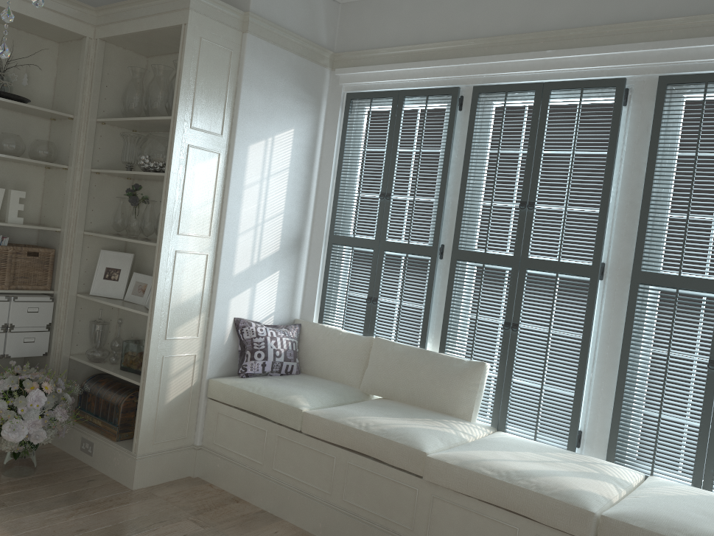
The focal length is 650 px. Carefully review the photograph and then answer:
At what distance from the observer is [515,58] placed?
12.0 ft

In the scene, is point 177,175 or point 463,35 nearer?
point 177,175

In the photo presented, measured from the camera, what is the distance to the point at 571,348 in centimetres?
342

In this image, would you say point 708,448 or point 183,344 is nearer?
point 708,448

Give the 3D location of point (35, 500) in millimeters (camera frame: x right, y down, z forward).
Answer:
(-1674, 1209, 3405)

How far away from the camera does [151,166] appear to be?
12.8 ft

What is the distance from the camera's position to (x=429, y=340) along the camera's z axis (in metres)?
3.99

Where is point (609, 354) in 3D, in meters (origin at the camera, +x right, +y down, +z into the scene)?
(1.29, 0.44, 3.35)

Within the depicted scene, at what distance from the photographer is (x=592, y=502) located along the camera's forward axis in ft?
8.63

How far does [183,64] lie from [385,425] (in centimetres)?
224

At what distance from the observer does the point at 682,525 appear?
8.11 feet

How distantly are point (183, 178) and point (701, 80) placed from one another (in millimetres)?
2712

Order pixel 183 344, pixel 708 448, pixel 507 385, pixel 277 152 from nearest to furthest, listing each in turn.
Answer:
pixel 708 448 < pixel 507 385 < pixel 183 344 < pixel 277 152

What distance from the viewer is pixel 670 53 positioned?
3199 millimetres

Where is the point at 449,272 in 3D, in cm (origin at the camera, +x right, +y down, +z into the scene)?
(54, 3, 387)

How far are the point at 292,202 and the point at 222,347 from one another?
1.06 m

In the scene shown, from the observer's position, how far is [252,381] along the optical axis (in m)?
3.91

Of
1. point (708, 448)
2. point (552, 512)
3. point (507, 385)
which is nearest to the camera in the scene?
point (552, 512)

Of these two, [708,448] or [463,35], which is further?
[463,35]

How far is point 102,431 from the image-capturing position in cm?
394

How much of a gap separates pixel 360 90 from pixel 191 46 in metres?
1.21

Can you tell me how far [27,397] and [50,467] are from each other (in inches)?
22.4

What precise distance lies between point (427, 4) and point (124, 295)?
2777mm
